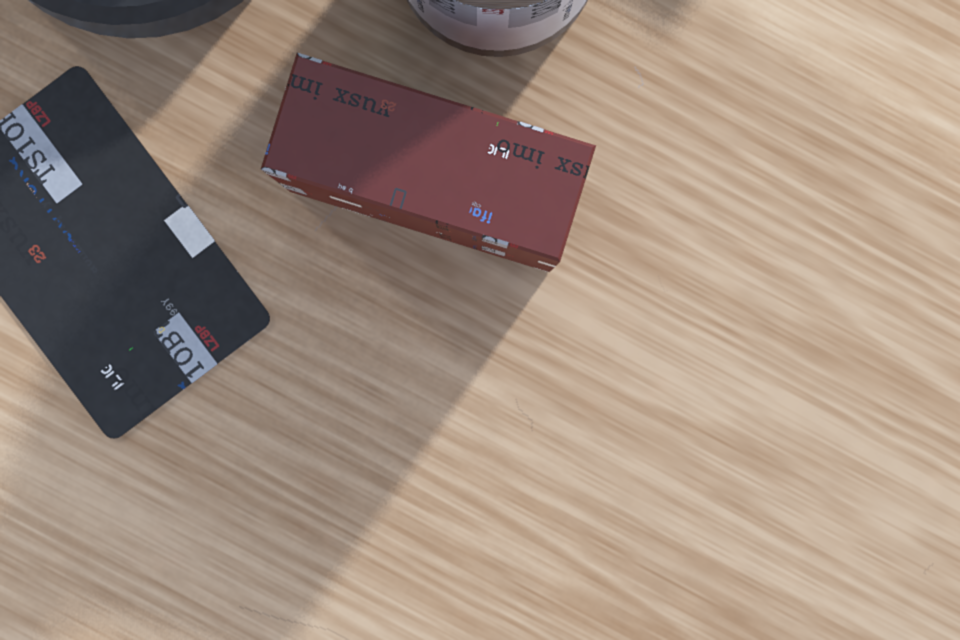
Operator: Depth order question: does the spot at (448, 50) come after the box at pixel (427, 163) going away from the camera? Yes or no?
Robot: yes
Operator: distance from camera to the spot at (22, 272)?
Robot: 63.1cm
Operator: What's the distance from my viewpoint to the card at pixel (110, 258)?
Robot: 63.1cm
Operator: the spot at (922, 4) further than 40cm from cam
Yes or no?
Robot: yes
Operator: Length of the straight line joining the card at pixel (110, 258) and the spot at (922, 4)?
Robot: 22.5cm
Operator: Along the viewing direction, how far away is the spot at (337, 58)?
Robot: 63.2cm
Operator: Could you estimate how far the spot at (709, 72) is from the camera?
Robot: 63.2cm
